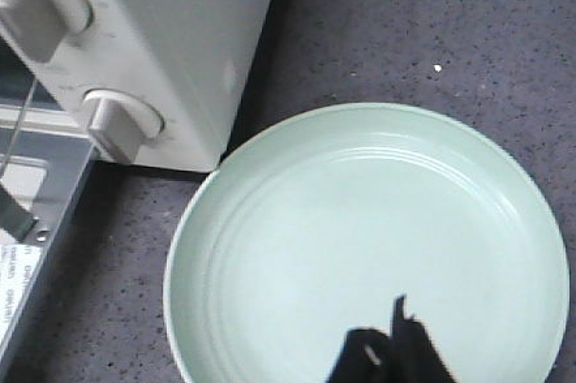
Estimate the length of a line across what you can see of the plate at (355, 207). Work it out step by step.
True span: about 19.5 cm
Edge pixels: (164, 296), (564, 251)
Span in pixels = sqrt((564 - 164)^2 + (296 - 251)^2) = 403 px
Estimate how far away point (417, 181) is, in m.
0.358
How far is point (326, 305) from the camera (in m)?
0.331
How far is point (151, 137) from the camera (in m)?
0.310
